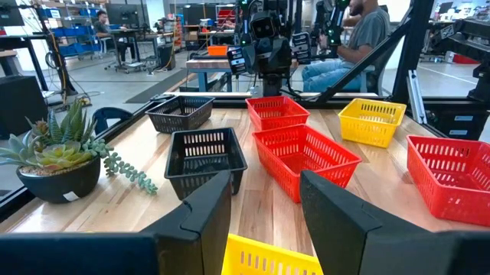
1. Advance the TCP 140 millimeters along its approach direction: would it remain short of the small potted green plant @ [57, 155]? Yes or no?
yes
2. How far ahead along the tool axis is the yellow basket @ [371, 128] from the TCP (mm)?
The yellow basket @ [371, 128]: 372 millimeters.
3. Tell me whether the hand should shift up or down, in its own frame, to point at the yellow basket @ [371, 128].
Move down.
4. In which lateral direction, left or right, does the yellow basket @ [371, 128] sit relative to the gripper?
The yellow basket @ [371, 128]? right.
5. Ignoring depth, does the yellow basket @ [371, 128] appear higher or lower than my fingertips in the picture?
In the picture, the yellow basket @ [371, 128] appears higher than the fingertips.
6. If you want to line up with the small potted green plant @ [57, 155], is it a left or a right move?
Left, as far as I can tell.
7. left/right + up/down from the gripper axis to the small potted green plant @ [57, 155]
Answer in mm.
You'd move 272 millimeters left and 80 millimeters down.
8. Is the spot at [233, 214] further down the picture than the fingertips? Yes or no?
Yes.
